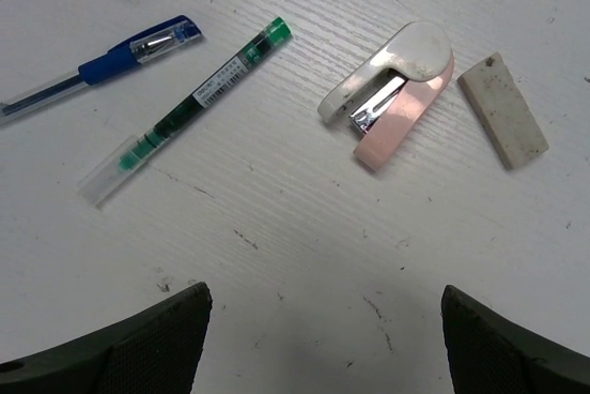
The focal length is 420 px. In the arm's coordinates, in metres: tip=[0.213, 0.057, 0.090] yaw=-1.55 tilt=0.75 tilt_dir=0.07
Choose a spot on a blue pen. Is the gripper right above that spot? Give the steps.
Blue pen: pixel (155, 42)
Going straight down, the gripper lands at: (337, 256)
Error right in the image ≈ -0.093 m
Error up in the image ≈ 0.109 m
Image right, in the arm's axes = (cos(yaw), sin(yaw)) = (cos(-1.55), sin(-1.55)) = (0.021, -1.000)
Image up, in the arm's axes = (-sin(yaw), cos(yaw)) = (1.000, 0.021)
Move = error right × image right + error up × image up = -0.093 × (0.021, -1.000) + 0.109 × (1.000, 0.021) = (0.107, 0.095) m
Target = tip + move = (0.213, 0.057) + (0.107, 0.095) = (0.320, 0.152) m
Distance to move = √(0.107² + 0.095²) = 0.143 m
Lined up (within 0.02 m)? 0.143 ≥ 0.02, so no
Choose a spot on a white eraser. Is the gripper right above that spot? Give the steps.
White eraser: pixel (487, 85)
Going straight down, the gripper lands at: (337, 256)
Error right in the image ≈ 0.073 m
Error up in the image ≈ 0.088 m
Image right, in the arm's axes = (cos(yaw), sin(yaw)) = (cos(-1.55), sin(-1.55)) = (0.021, -1.000)
Image up, in the arm's axes = (-sin(yaw), cos(yaw)) = (1.000, 0.021)
Move = error right × image right + error up × image up = 0.073 × (0.021, -1.000) + 0.088 × (1.000, 0.021) = (0.090, -0.071) m
Target = tip + move = (0.213, 0.057) + (0.090, -0.071) = (0.303, -0.014) m
Distance to move = √(0.090² + (-0.071)²) = 0.115 m
Lined up (within 0.02 m)? 0.115 ≥ 0.02, so no
